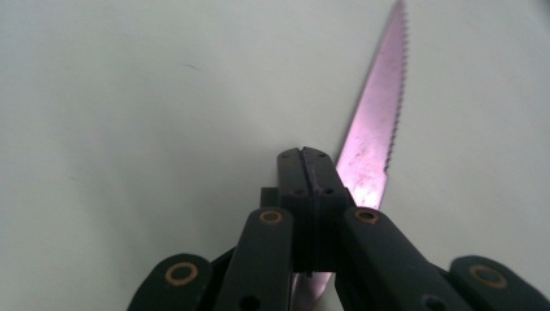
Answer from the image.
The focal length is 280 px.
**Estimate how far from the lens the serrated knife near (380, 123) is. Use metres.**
approx. 0.112 m

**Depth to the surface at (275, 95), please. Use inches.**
approx. 4.6 in

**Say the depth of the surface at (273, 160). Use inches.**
approx. 4.5 in

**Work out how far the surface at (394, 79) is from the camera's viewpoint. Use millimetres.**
approx. 113 mm

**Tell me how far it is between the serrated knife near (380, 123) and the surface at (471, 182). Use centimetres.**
approx. 4.1 cm

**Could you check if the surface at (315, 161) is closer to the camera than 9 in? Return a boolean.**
true

